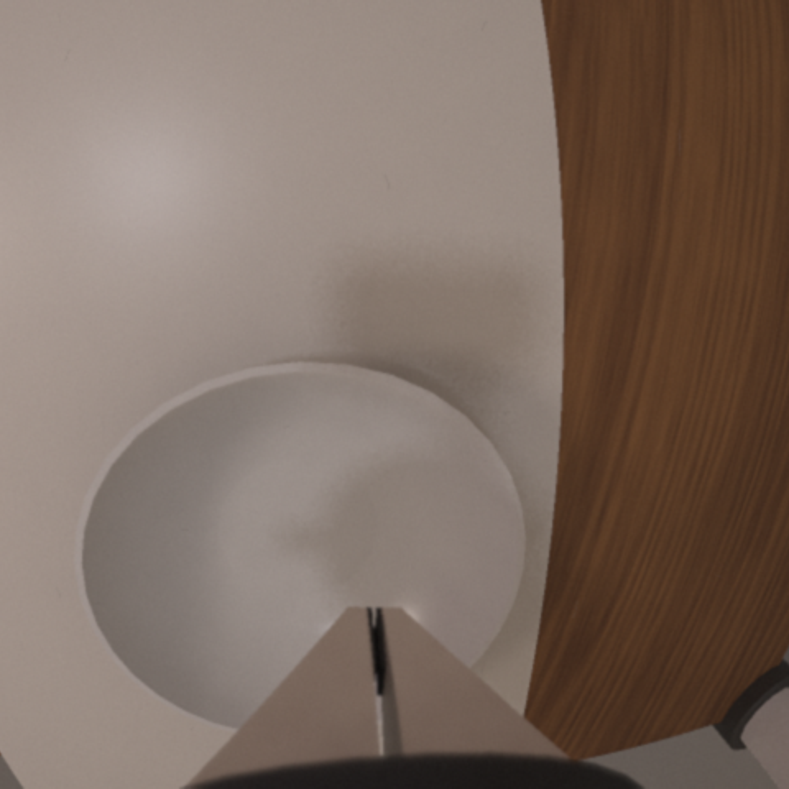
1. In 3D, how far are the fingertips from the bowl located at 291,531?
121 millimetres
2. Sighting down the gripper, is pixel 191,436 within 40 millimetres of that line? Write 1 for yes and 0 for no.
0
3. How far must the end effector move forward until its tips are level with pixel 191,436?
91 millimetres
